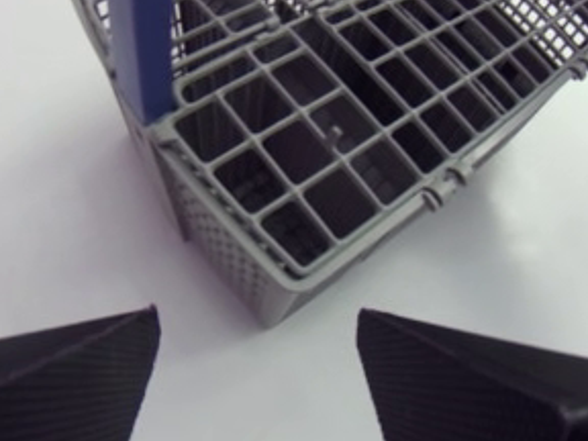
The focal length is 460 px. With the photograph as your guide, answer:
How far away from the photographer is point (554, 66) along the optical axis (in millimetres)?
163

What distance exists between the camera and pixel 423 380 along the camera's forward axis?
0.252ft

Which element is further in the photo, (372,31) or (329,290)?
(329,290)

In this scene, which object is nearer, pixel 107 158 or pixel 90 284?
pixel 90 284

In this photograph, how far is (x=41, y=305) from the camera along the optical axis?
0.217 m

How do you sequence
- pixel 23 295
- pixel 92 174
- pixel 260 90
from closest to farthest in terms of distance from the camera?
1. pixel 260 90
2. pixel 23 295
3. pixel 92 174

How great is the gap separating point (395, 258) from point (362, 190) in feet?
0.431

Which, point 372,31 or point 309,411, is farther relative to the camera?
point 309,411

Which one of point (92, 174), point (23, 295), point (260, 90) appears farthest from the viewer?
point (92, 174)

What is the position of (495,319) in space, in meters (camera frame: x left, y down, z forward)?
(-0.117, 0.057, 0.246)

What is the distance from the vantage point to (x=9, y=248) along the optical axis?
0.225 metres

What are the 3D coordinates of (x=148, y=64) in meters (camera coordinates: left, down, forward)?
(0.037, -0.040, 0.111)

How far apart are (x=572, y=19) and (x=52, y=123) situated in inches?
11.64

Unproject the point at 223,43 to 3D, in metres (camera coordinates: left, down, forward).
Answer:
(0.022, -0.057, 0.139)

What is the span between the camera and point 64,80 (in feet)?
0.876

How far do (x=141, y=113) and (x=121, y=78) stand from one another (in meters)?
0.012

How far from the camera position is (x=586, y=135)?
1.000ft

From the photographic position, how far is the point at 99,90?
26.6 cm

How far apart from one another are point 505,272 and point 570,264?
55 mm

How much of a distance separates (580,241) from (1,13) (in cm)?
45.8

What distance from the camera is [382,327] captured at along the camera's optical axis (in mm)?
95

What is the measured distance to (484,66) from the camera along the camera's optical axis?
152 millimetres
